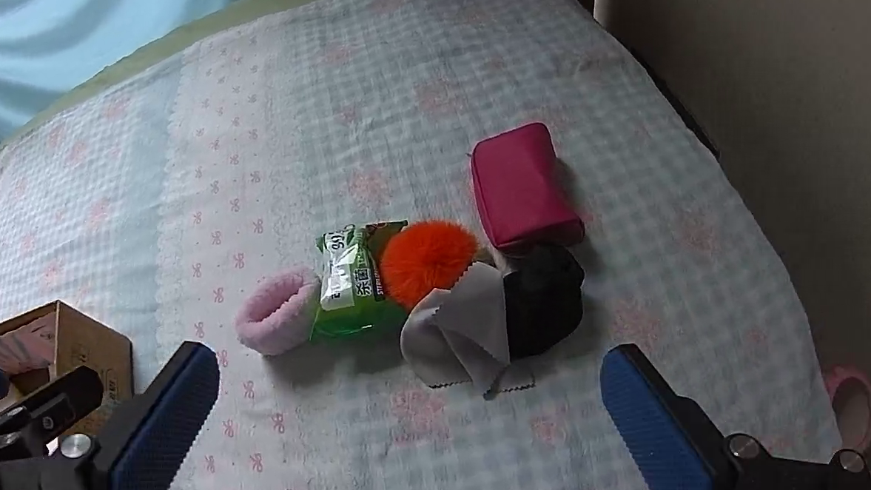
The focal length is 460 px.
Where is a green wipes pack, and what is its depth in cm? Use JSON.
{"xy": [354, 302], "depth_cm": 30.5}
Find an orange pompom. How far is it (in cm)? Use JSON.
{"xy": [424, 259], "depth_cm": 30.2}
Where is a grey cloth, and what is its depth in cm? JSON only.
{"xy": [456, 332], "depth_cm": 28.6}
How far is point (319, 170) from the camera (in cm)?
43.4
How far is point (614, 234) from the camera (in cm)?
33.2
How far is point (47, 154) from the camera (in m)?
0.591
